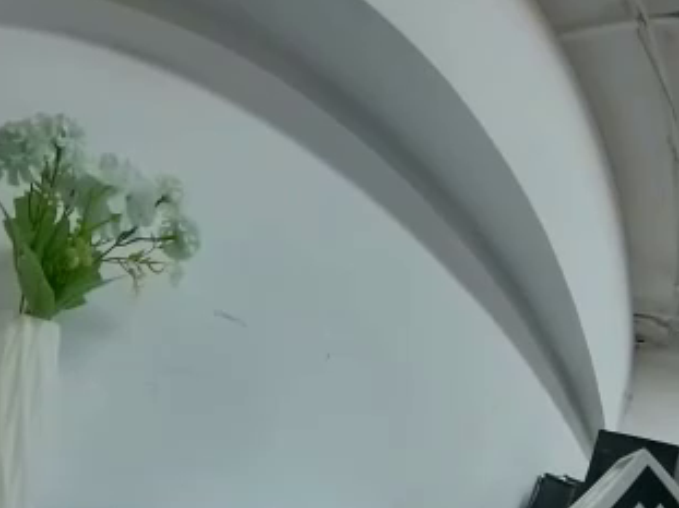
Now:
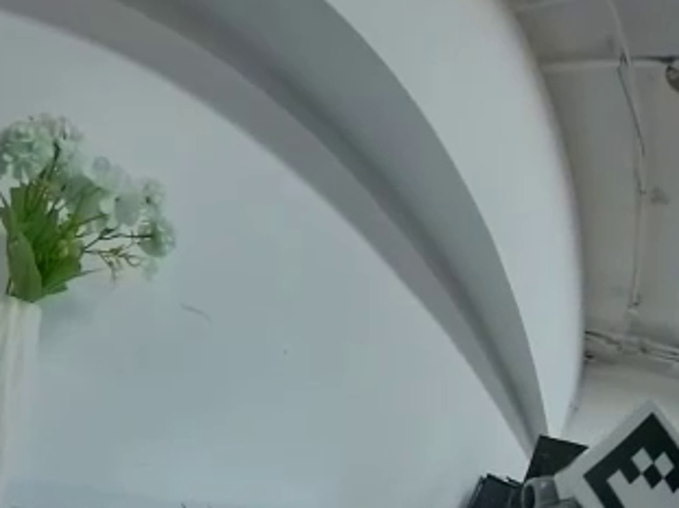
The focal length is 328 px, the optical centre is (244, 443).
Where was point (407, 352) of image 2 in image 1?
[457, 348]
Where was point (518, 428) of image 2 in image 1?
[575, 423]
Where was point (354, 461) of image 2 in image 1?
[407, 469]
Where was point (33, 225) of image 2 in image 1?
[40, 235]
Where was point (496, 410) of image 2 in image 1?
[551, 405]
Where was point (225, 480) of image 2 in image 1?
[270, 497]
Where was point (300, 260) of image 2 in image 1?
[337, 256]
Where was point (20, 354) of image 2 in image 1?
[38, 376]
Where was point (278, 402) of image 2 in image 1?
[323, 410]
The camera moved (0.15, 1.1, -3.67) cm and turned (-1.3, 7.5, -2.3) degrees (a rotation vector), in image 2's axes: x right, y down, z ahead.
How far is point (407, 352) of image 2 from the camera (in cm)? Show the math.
In image 1: (457, 348)
Lens distortion: too large to triangulate
Estimated depth ~ 73.3 cm
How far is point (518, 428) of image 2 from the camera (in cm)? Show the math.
In image 1: (575, 423)
Lens distortion: too large to triangulate
Estimated depth ~ 161.2 cm
